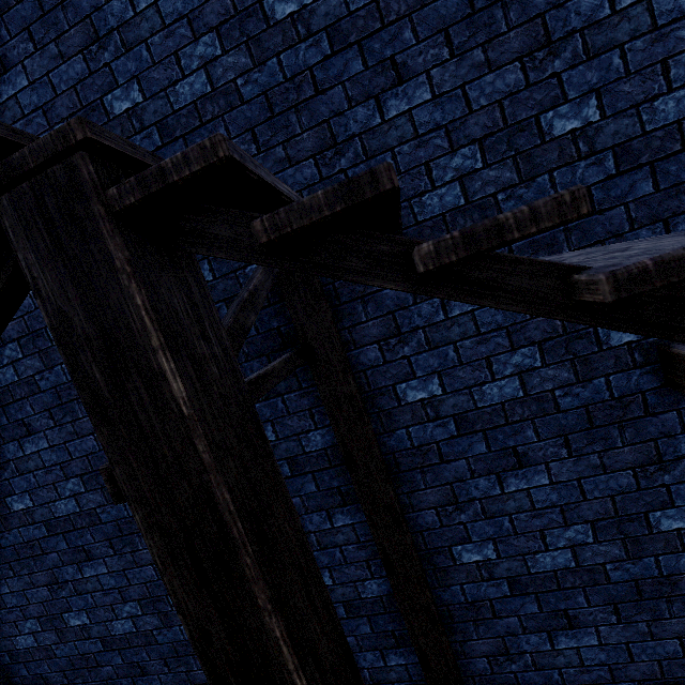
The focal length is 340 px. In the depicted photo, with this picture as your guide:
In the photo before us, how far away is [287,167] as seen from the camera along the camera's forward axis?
8.66 feet

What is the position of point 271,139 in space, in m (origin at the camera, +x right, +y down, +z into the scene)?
(-0.55, -1.55, 2.62)

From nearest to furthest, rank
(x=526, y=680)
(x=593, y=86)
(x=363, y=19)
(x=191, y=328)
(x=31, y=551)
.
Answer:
(x=191, y=328), (x=593, y=86), (x=363, y=19), (x=526, y=680), (x=31, y=551)

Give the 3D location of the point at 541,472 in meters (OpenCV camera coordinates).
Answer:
(1.56, 1.02, 2.69)

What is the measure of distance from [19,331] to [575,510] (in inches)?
206

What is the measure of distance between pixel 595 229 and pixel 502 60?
4.23ft

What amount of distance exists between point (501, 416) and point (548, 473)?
0.58 meters

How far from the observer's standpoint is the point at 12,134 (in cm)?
102

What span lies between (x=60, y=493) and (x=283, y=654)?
3935 mm

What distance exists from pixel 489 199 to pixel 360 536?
117 inches

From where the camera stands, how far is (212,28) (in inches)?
101

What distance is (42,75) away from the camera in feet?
9.41

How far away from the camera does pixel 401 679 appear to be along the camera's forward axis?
3264 millimetres

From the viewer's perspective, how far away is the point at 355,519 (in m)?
3.06

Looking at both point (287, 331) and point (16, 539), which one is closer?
point (287, 331)

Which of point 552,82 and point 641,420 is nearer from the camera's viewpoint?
point 552,82

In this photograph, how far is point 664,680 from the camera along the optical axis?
280cm

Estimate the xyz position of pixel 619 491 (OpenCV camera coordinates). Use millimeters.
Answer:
(2111, 1139, 2613)

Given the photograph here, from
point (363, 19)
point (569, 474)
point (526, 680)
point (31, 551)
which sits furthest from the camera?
point (31, 551)

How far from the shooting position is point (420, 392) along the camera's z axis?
2.76 m

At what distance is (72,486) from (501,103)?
16.9 ft

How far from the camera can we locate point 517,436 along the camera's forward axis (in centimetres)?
268

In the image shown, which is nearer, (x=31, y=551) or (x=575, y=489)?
(x=575, y=489)
